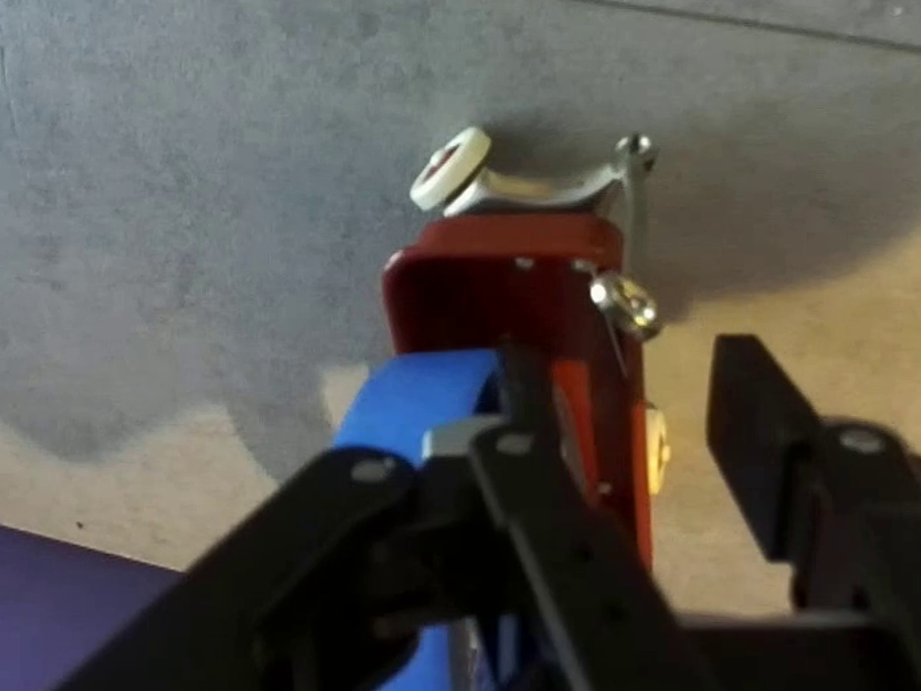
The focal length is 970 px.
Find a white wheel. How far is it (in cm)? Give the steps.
Position in the image: (460, 157)
Edge pixels: (415, 204), (486, 133)
Size in the image = sqrt((486 - 415)**2 + (204 - 133)**2) = 100 px
True size ~ 2.1 cm
Distance = focal length * true size / size in the image = 970 * 2.1 / 100 = 20.4 cm
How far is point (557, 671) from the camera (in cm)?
8.3
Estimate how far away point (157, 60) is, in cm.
22.4
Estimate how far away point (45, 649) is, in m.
0.348
